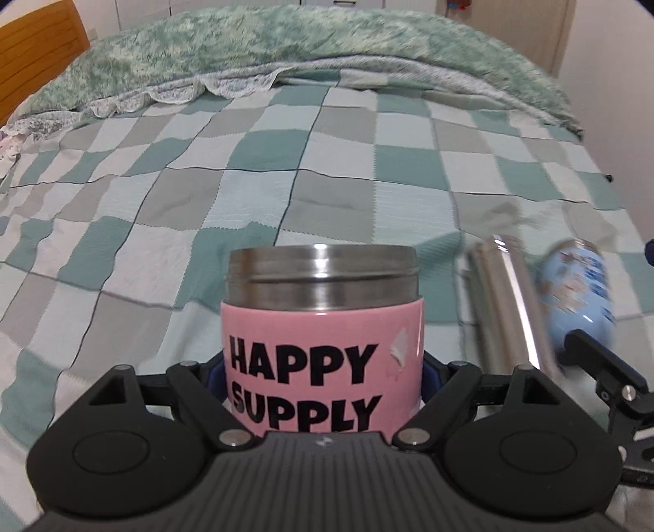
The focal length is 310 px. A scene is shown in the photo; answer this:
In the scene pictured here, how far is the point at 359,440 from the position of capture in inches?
2.36

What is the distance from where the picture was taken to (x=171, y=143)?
431 millimetres

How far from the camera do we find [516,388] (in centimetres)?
7.7

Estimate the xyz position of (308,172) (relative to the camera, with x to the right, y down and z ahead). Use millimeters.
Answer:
(-22, -127, 367)

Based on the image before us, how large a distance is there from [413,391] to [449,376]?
16mm

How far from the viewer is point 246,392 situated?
101mm

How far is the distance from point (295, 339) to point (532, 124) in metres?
0.70

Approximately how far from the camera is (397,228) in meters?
0.32

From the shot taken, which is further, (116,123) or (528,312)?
(116,123)

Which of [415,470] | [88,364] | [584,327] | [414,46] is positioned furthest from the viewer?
[414,46]

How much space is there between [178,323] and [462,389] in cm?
22.5

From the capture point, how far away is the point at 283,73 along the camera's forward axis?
0.54 m

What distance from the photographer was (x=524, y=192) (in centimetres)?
36.1

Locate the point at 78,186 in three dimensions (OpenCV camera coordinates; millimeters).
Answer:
(-429, -151, 385)

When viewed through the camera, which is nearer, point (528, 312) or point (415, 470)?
point (415, 470)

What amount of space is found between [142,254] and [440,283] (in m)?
0.31

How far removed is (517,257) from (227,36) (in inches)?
31.65

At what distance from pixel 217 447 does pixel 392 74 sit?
67.9 centimetres

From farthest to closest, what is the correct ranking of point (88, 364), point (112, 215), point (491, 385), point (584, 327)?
point (112, 215)
point (88, 364)
point (584, 327)
point (491, 385)

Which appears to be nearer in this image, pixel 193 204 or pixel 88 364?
pixel 88 364

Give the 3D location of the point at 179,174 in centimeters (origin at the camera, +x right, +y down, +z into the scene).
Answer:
(-20.2, -13.6, 37.0)

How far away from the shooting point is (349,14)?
1.752 ft

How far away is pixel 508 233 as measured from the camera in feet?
1.04
